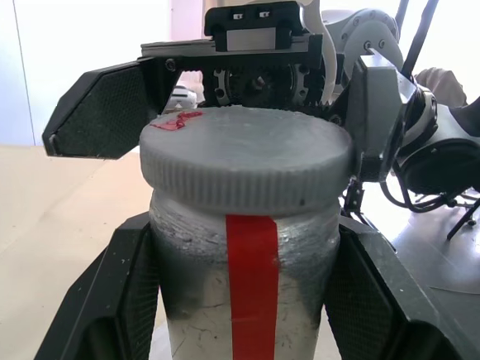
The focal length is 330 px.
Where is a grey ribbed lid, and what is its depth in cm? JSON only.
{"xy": [236, 160], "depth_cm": 6.1}
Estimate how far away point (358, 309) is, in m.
0.069
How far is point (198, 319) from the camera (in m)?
0.076
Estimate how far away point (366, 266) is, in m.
0.067
